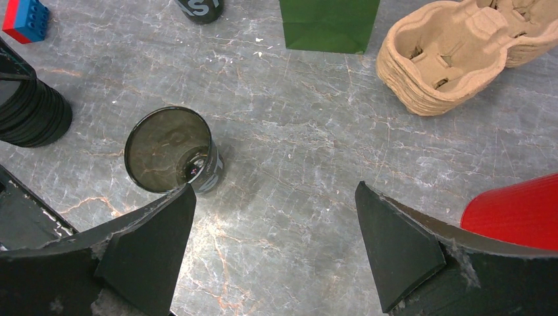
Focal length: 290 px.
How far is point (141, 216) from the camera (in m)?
0.10
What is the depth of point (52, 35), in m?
0.46
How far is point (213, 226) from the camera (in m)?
0.34
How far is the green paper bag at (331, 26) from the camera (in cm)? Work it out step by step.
Actual size ≈ 10.8 cm
Opposite edges: (283, 26), (372, 26)
Apparent size = 372 − 283 = 89 px
Depth = focal length × actual size ÷ apparent size = 290 × 10.8 ÷ 89 = 35.2 cm
